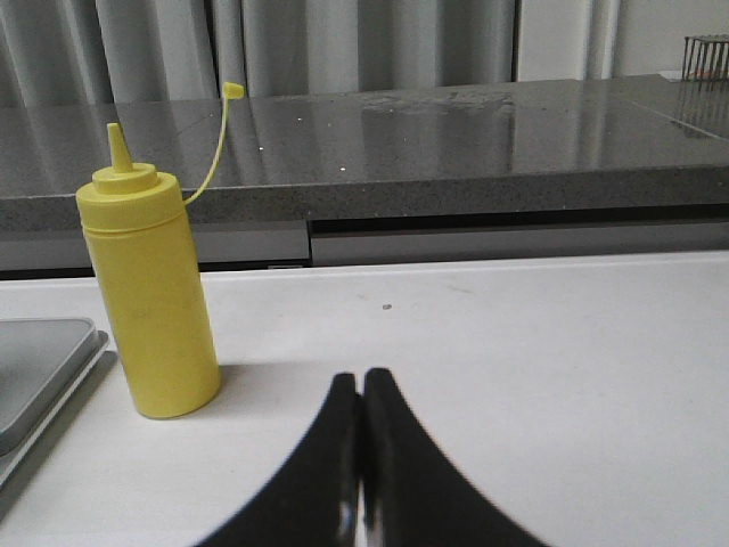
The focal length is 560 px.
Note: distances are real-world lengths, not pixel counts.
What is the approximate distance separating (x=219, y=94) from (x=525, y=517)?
41.36 inches

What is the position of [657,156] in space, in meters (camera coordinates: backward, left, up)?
(-0.577, -0.303, 0.106)

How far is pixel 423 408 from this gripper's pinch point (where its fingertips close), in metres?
0.289

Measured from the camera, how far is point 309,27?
3.747 feet

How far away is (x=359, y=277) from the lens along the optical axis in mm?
582

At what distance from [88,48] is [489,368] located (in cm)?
106.6

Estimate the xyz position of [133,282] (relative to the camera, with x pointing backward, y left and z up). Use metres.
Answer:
(-0.346, 0.139, -0.013)

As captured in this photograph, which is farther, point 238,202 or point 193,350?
point 238,202

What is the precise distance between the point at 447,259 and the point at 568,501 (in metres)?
0.329

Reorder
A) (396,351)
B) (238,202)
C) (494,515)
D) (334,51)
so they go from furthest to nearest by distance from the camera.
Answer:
(334,51)
(238,202)
(396,351)
(494,515)

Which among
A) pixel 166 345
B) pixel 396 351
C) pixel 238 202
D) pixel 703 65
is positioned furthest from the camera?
pixel 703 65

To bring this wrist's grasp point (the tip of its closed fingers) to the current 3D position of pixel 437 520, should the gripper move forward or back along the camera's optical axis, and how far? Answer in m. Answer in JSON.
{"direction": "back", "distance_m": 0.052}

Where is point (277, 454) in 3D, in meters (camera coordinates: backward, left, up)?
(-0.361, 0.054, -0.124)

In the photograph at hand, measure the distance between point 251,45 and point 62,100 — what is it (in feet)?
1.451

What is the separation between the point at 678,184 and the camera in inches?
21.56

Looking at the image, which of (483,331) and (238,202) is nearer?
(483,331)

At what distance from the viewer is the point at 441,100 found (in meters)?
0.961

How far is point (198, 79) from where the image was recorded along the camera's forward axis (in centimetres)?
112.4

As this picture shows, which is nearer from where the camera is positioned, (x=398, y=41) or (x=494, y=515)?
(x=494, y=515)

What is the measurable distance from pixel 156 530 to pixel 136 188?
0.643 ft

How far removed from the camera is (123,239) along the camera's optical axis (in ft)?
1.100

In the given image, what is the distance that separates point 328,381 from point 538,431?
6.07 inches

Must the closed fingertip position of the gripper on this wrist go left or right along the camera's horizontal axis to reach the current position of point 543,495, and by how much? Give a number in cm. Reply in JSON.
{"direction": "right", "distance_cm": 10.1}

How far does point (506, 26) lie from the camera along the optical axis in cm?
108.9

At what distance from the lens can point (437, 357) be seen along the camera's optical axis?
1.466ft

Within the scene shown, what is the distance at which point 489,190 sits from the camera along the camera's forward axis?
0.559 meters

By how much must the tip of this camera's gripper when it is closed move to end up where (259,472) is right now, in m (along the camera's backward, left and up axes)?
(-0.233, 0.066, -0.099)
